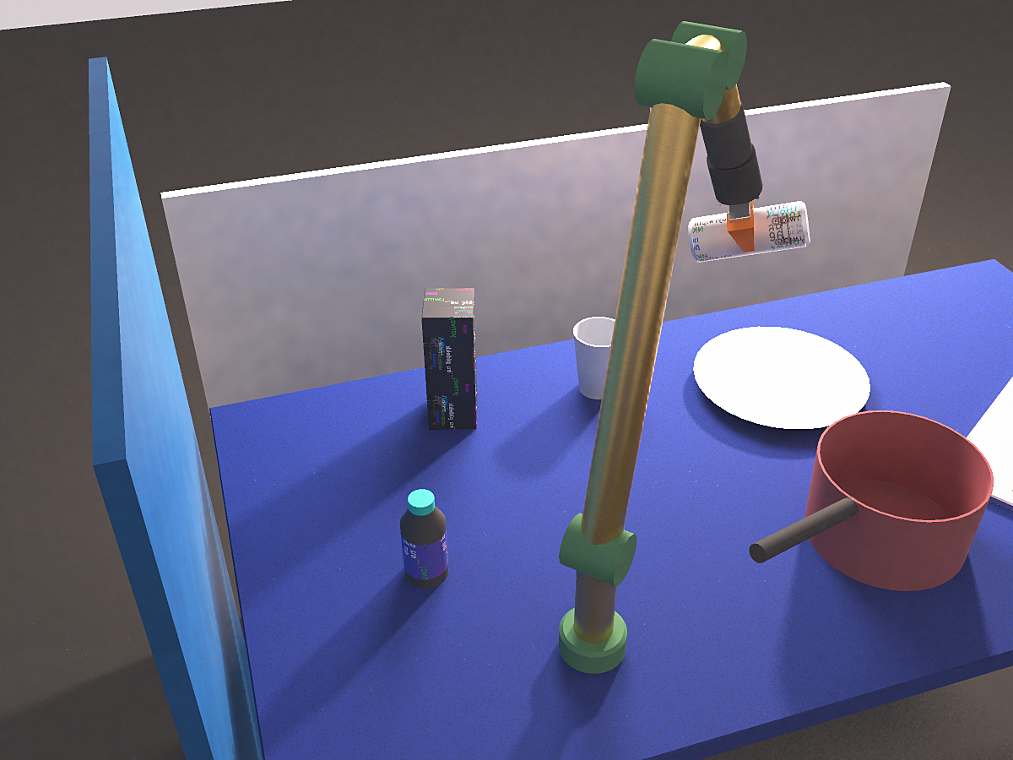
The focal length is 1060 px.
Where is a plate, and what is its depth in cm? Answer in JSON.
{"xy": [781, 377], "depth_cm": 158.3}
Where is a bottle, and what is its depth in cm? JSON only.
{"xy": [424, 541], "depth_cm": 121.5}
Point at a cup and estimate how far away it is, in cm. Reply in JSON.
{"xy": [593, 355], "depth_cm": 149.5}
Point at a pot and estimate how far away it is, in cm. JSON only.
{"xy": [896, 484], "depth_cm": 139.4}
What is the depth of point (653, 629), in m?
1.21
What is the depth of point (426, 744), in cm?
109.1
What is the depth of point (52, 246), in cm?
335.9
